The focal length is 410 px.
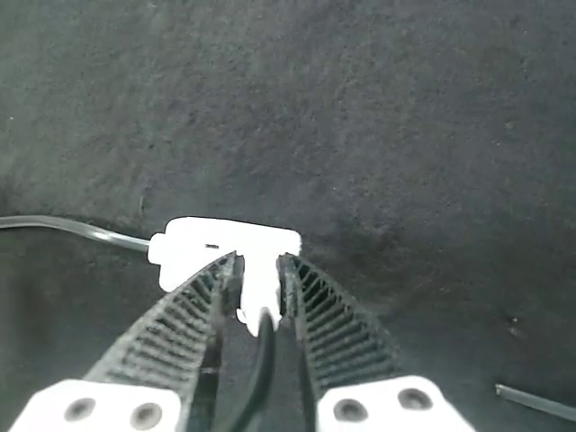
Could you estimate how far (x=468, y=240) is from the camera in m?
0.154

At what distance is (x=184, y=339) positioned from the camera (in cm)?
9.1

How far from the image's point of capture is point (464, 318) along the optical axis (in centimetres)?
15.6

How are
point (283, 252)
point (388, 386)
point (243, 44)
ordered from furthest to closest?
1. point (243, 44)
2. point (283, 252)
3. point (388, 386)

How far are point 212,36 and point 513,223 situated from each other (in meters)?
0.134

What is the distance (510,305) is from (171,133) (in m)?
0.147

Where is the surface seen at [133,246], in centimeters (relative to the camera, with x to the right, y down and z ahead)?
(-6.2, 1.5, 16.9)

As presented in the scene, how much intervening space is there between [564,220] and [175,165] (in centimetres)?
14.9

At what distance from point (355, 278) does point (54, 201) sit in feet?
0.422

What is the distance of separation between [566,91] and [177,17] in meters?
0.148

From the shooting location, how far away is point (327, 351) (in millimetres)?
88

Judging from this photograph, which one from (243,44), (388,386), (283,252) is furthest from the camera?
(243,44)

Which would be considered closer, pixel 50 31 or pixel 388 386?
pixel 388 386

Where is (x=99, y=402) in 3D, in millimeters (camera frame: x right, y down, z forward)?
(-33, 35, 74)

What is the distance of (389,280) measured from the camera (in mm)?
159

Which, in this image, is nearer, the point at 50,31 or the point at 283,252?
the point at 283,252

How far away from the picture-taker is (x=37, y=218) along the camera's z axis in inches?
6.85

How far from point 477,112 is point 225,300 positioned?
0.371 feet

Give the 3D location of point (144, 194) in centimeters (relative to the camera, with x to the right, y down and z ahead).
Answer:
(-5.7, -0.6, 16.8)

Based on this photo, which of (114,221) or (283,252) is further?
(114,221)

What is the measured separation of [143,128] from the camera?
166mm

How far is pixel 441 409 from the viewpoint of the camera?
0.074 metres

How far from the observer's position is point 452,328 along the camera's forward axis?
0.157m
